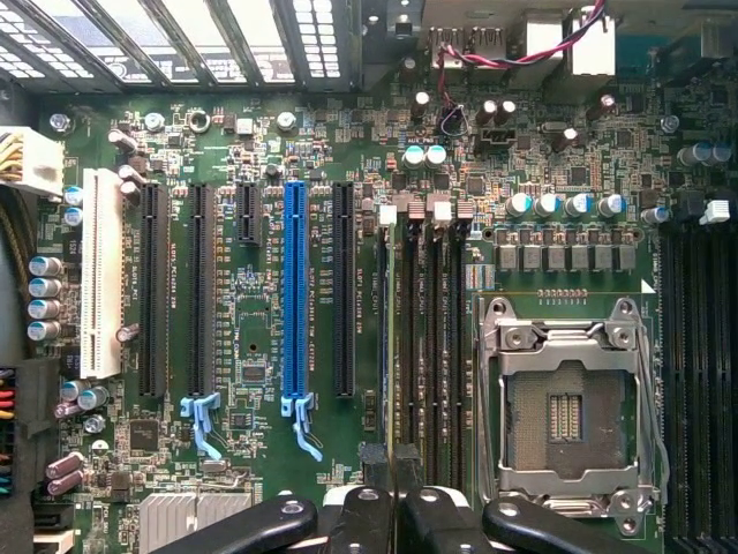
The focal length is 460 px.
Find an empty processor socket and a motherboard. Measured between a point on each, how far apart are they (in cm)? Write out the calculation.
Empty processor socket: at (565, 405), depth ≈ 19.5 cm
Motherboard: at (235, 456), depth ≈ 19.6 cm
Offset in the image plane ≈ 14.4 cm
Depth offset = 19.6 - 19.5 = 0.1 cm
Distance = sqrt(offset in the image plane^2 + depth offset^2) = sqrt(14.4^2 + 0.1^2) = 14.4 cm
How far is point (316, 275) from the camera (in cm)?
19.9
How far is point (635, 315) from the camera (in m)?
0.198
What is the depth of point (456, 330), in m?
0.196
